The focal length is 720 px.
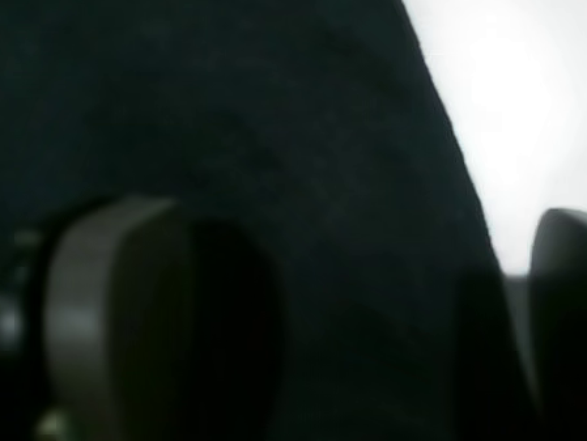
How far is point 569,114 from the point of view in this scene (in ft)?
0.473

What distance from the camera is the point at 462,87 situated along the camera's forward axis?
5.89 inches

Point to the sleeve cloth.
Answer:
[38, 70]

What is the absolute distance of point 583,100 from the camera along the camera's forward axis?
0.472 feet

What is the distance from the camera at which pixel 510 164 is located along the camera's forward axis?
5.75 inches

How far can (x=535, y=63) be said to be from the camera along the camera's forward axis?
0.147 metres
